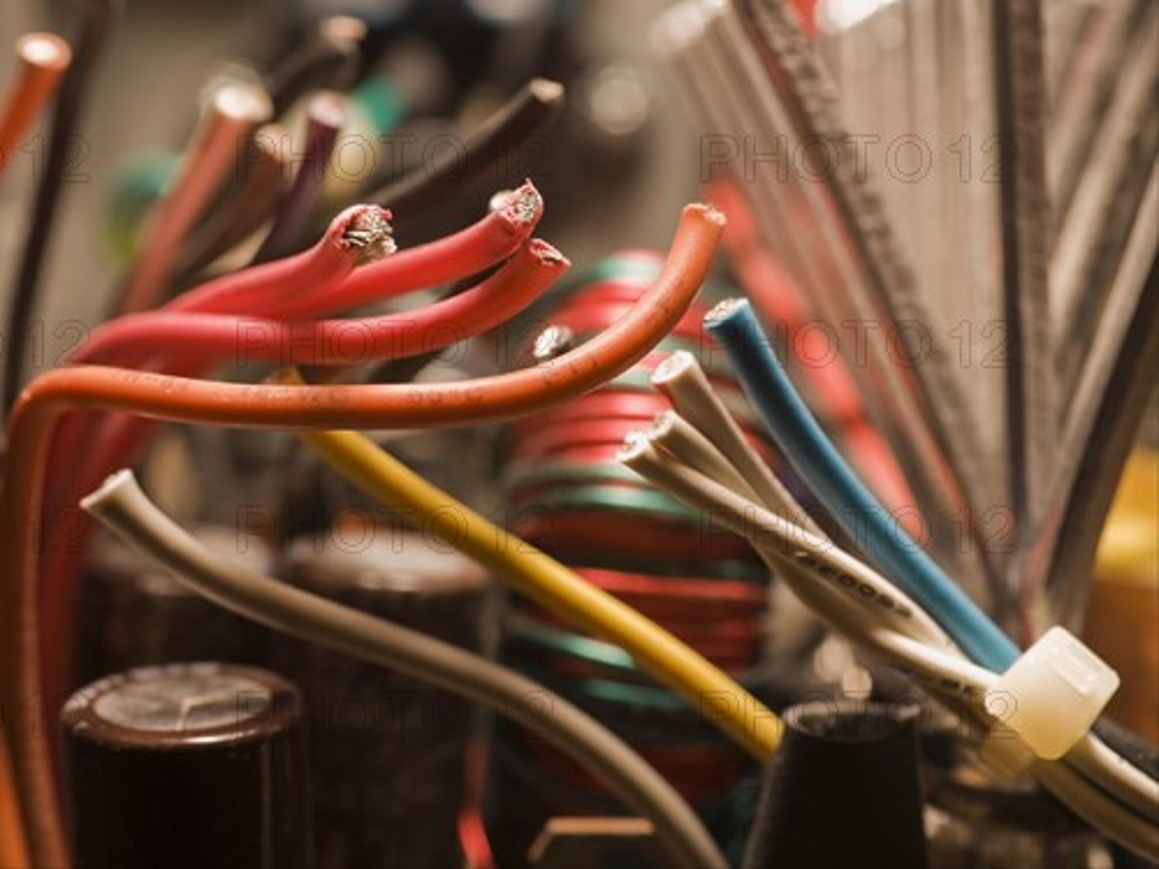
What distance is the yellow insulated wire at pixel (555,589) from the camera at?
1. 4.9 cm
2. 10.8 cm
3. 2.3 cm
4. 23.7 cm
2

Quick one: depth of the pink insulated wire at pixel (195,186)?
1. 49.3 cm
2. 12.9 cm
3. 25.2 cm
2

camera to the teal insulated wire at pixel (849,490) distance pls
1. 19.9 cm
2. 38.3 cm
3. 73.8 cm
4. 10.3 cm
4

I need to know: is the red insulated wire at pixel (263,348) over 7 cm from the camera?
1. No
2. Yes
2

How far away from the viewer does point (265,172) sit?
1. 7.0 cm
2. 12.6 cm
2

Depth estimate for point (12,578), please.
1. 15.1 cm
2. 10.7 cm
2

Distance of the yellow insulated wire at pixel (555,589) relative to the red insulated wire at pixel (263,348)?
1.9 cm

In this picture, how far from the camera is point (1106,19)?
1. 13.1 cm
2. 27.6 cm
1

